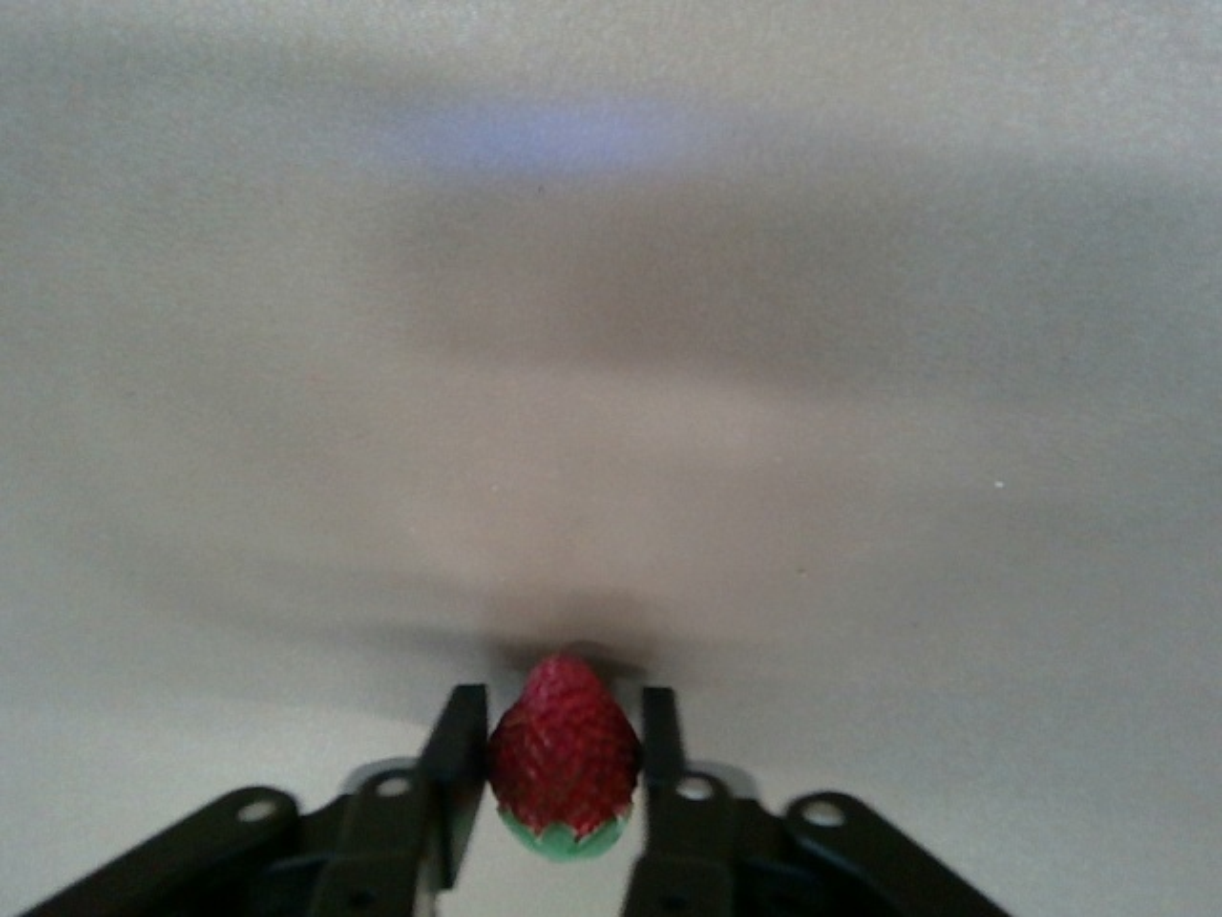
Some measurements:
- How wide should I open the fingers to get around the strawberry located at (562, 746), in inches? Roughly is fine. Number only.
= 1
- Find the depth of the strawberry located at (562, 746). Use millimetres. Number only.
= 136
